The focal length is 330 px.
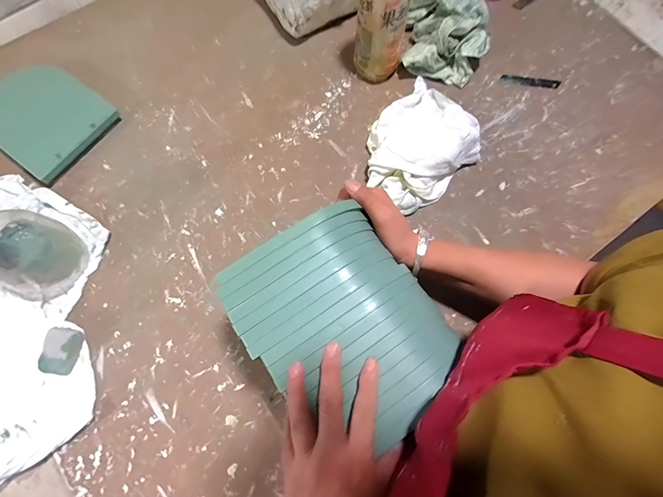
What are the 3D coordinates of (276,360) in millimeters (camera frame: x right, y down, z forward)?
(-48, 99, 288)

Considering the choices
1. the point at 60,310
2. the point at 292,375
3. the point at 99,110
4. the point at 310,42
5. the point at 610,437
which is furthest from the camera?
the point at 310,42

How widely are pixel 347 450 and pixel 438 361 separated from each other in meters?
0.111

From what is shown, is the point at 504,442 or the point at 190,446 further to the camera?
the point at 190,446

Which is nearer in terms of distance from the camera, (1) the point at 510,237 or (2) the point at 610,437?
(2) the point at 610,437

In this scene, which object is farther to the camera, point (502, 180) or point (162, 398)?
point (502, 180)

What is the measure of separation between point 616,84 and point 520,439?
602mm

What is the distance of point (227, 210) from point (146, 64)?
29.9 cm

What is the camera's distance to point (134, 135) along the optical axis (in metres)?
0.510

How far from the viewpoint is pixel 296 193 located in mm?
486

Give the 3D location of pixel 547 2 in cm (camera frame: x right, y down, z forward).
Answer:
(36.6, -41.9, 55.7)

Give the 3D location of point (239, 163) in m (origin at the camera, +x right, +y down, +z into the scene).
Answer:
(-0.139, -0.129, 0.499)

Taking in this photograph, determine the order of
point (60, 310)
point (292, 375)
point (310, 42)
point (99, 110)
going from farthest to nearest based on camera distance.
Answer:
point (310, 42) → point (99, 110) → point (60, 310) → point (292, 375)

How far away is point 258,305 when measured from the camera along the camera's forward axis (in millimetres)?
303

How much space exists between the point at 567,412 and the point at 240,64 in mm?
613

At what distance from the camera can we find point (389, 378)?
288mm

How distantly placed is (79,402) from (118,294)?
136 millimetres

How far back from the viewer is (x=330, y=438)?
0.254 m

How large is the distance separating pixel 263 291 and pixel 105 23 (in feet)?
1.942

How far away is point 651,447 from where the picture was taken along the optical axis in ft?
0.515

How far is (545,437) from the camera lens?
7.34 inches

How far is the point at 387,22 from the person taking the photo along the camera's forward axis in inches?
17.30

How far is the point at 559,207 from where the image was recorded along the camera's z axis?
47.1cm
